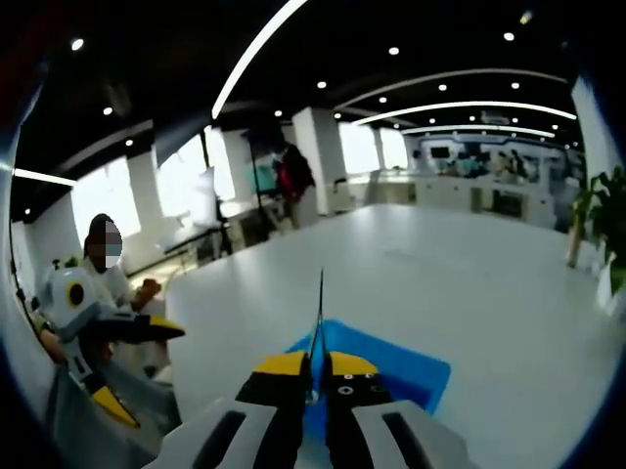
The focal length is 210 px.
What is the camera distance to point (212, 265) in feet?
2.25

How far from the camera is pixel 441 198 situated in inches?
84.91

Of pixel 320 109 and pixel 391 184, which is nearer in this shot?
pixel 391 184

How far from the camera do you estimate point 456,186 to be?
6.381 feet

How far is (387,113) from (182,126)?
4.88 meters

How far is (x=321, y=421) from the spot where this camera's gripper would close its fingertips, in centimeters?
12.4

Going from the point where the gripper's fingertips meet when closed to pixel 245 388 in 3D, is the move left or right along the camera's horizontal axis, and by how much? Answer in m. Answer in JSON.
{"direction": "left", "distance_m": 0.030}

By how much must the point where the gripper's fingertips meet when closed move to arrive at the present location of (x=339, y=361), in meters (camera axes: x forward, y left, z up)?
(-0.034, -0.008, 0.007)

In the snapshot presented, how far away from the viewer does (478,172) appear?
138.22 inches

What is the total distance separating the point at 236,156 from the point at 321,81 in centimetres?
217.6

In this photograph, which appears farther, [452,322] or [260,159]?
[260,159]

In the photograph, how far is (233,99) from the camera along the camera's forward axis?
259.2cm

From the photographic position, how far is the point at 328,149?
3715 millimetres

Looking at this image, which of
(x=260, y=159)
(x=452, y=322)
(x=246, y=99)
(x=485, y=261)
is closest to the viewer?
(x=452, y=322)

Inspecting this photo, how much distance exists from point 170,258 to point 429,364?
4.41 m

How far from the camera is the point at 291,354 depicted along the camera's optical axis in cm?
9.9

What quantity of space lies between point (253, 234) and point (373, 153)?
3907 millimetres

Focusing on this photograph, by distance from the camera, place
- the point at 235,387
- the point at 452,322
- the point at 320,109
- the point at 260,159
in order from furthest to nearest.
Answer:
1. the point at 320,109
2. the point at 260,159
3. the point at 452,322
4. the point at 235,387

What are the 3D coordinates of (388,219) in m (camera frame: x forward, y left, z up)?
(0.859, -0.320, 0.138)

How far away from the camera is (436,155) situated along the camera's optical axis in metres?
4.20

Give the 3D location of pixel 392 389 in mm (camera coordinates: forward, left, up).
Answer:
(188, -89, -159)

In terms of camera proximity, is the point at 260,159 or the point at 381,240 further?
the point at 260,159

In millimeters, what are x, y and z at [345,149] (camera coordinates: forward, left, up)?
(4414, -710, 2391)

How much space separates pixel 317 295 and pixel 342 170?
4073 mm

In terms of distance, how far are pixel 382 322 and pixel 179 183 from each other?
409.8cm

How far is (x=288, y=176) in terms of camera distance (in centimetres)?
224.5

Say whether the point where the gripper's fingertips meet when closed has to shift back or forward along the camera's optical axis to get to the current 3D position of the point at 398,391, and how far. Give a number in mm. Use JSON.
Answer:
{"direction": "forward", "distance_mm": 58}
